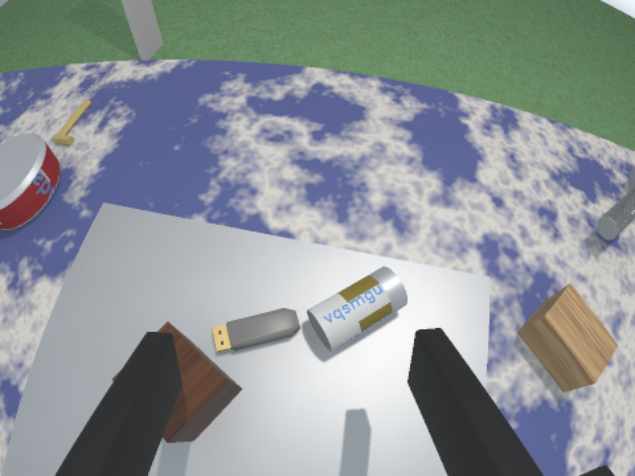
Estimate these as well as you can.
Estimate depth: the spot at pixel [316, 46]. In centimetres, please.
167.7cm.

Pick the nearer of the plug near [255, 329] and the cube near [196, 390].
The cube.

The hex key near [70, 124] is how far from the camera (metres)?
0.283m.

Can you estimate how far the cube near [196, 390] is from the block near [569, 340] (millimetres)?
199mm.

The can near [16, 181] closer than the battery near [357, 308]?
No.

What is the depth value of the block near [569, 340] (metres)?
0.170m.

